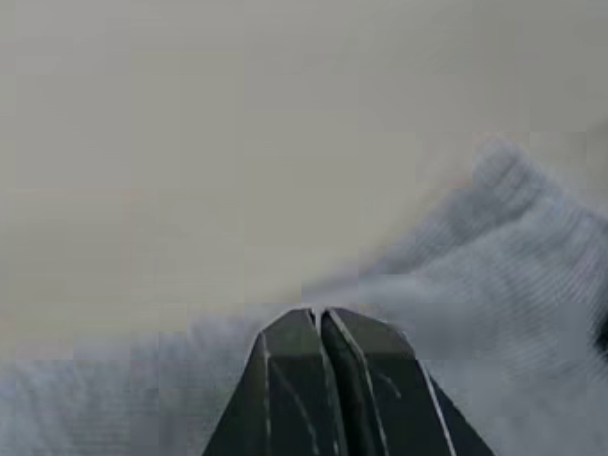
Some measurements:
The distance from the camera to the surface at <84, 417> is 9 cm.
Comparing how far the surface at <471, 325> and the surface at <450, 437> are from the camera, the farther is the surface at <471, 325>.
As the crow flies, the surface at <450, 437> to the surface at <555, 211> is 9 cm.
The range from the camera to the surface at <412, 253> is 14 cm.
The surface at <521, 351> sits 13 cm from the camera.
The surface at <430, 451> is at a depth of 6 cm.
